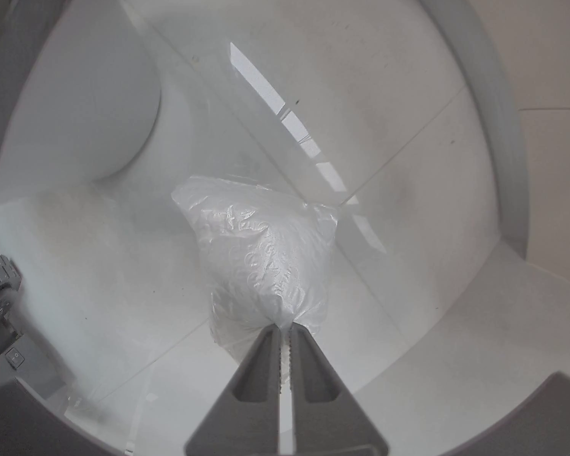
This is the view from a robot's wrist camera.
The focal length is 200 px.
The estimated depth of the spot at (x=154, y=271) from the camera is 23.5 centimeters.
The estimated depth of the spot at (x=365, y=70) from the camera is 21.4 centimeters.
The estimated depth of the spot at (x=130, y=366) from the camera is 26.5 centimeters.
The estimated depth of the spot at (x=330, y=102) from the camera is 21.9 centimeters.
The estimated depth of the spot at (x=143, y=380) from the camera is 28.0 centimeters.
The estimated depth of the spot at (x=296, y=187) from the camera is 24.8 centimeters.
